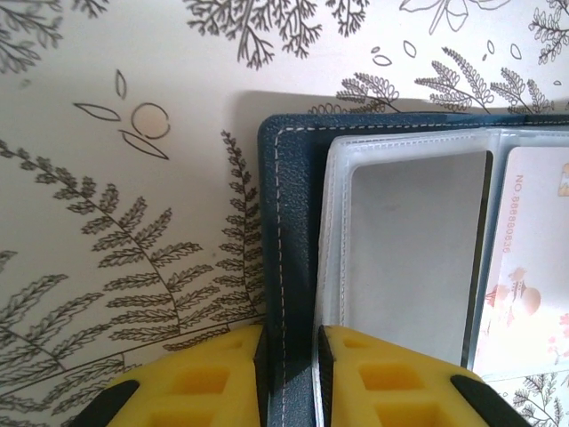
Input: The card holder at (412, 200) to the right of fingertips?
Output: Yes.
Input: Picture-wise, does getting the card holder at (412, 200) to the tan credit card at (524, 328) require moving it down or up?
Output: down
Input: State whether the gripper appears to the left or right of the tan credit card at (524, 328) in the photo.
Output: left
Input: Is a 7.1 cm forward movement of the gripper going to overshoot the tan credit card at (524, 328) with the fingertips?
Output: Yes.
